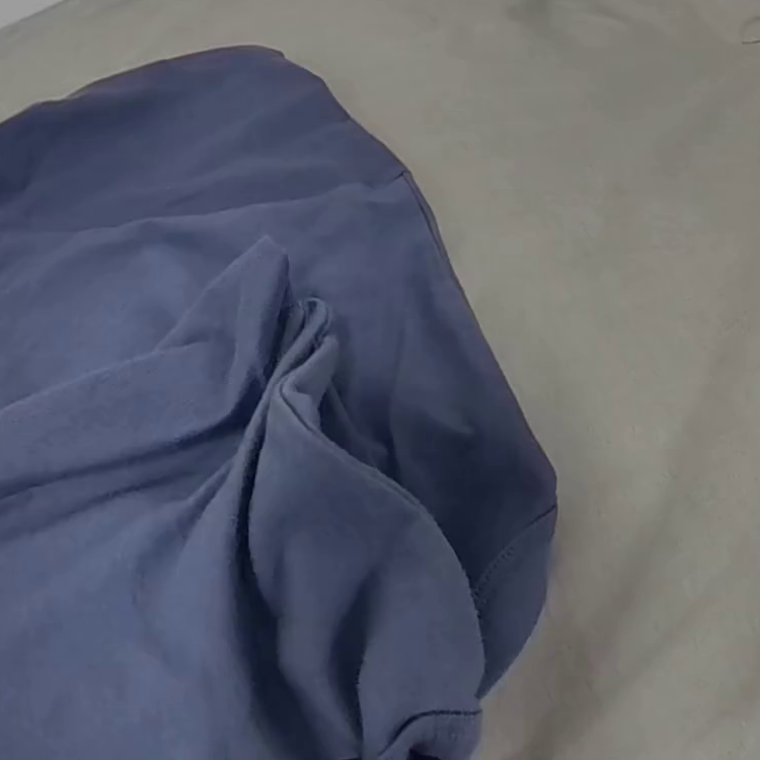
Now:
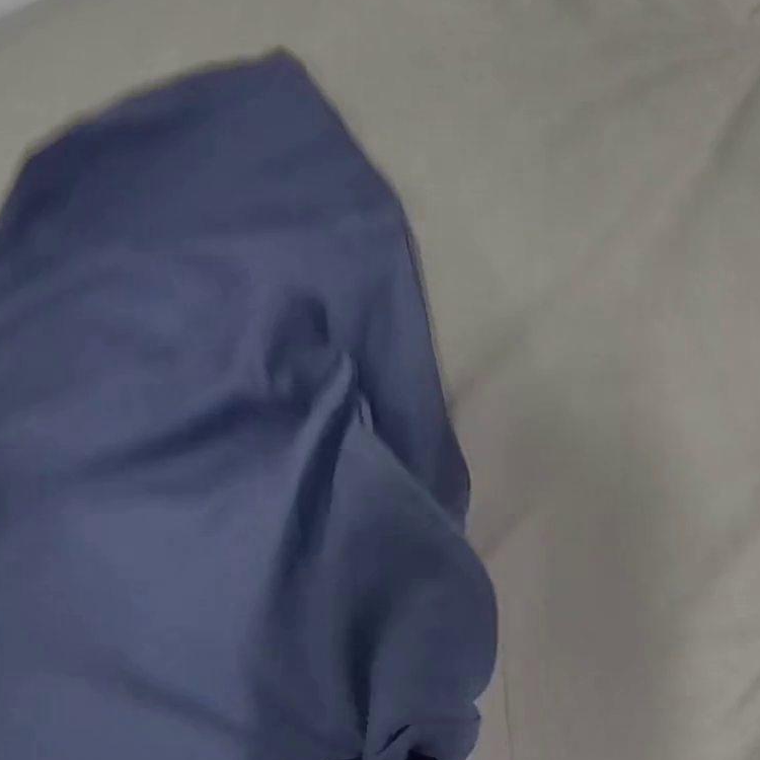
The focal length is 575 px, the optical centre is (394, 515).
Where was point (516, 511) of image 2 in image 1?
out of view
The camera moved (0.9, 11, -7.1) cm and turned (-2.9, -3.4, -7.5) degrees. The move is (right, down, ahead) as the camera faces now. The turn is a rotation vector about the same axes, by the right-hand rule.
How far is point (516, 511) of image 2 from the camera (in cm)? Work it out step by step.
In image 1: out of view, so can't triangulate
Depth by eye ≈ 18.9 cm
